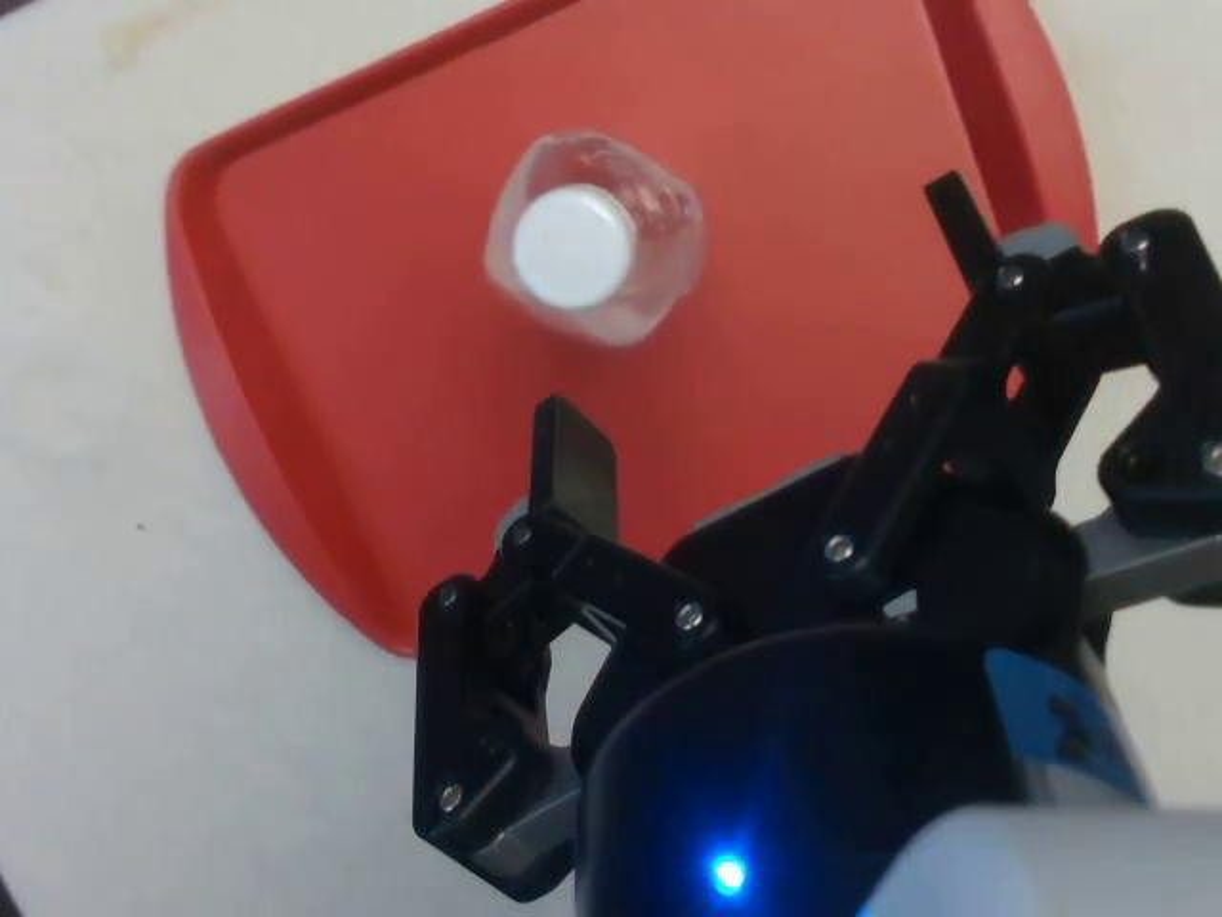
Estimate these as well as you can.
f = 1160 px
> How wide is the white cap from the gripper's point of view?
about 3.2 centimeters
> In this image, which is closer: the tray or the white cap?
the white cap
